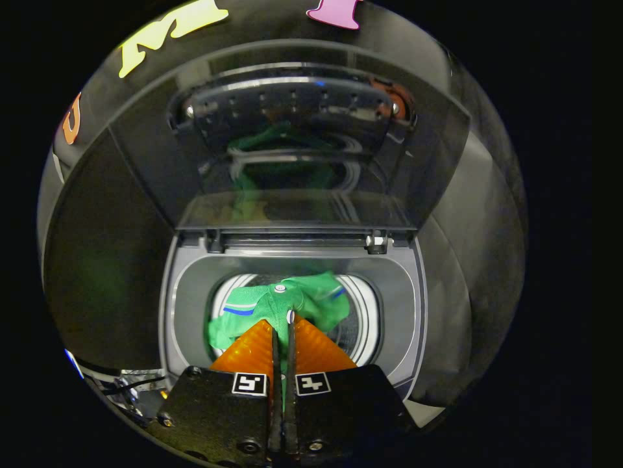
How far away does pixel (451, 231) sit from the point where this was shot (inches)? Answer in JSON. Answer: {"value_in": 18.5}
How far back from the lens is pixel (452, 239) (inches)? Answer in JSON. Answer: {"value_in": 18.3}
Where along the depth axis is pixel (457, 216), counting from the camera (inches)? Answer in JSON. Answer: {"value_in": 17.8}
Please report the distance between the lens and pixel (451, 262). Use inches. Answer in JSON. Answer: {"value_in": 18.1}
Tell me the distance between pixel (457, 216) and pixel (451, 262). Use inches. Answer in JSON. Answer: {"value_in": 5.5}
